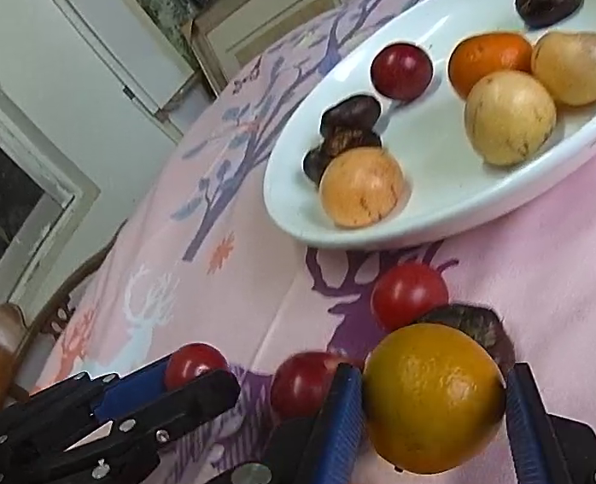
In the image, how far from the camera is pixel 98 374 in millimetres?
406

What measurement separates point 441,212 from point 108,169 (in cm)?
143.0

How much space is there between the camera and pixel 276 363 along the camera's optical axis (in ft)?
0.861

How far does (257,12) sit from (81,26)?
1.792ft

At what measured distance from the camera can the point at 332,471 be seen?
0.082 meters

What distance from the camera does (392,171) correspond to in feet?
0.825

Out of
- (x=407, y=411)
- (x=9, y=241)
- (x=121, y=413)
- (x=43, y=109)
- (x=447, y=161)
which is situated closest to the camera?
(x=407, y=411)

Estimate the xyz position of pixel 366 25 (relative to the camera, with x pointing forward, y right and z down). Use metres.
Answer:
(0.519, 0.063, -0.228)

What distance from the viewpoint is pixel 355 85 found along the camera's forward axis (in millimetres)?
376

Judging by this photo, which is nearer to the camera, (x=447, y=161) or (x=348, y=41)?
(x=447, y=161)

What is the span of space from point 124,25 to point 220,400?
5.127 feet

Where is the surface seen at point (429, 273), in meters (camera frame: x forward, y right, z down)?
(0.193, 0.049, 0.012)

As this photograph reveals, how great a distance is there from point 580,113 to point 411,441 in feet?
0.575

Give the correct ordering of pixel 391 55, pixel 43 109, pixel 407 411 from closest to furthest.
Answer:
pixel 407 411, pixel 391 55, pixel 43 109

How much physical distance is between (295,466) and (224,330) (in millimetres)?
240

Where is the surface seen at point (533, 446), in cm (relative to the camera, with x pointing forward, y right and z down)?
(7.7, 3.8, 3.5)

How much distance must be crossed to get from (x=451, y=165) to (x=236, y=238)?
0.182 m

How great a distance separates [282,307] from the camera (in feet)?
0.950

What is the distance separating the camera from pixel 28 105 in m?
1.310

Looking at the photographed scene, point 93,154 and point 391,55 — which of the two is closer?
point 391,55

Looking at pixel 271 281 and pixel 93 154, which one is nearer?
pixel 271 281

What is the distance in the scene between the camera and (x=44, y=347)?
3.899 feet

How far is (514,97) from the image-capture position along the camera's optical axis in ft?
0.650
